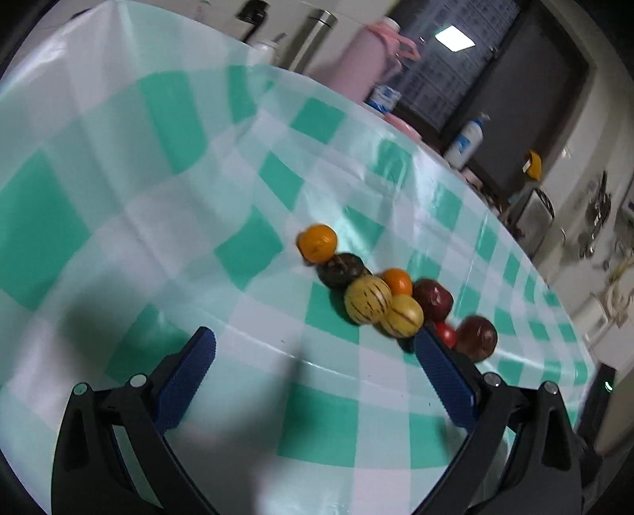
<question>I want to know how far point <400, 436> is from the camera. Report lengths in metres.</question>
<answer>Roughly 0.15 metres from the viewpoint.</answer>
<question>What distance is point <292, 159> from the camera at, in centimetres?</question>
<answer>Roughly 27 centimetres from the viewpoint.</answer>
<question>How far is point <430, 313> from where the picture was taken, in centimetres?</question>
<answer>It's about 26 centimetres away.</answer>
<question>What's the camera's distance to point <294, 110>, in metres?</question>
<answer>Its depth is about 0.28 metres.</answer>
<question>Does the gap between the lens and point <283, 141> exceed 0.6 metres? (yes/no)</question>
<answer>No.</answer>
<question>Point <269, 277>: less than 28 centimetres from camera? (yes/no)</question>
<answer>Yes.</answer>
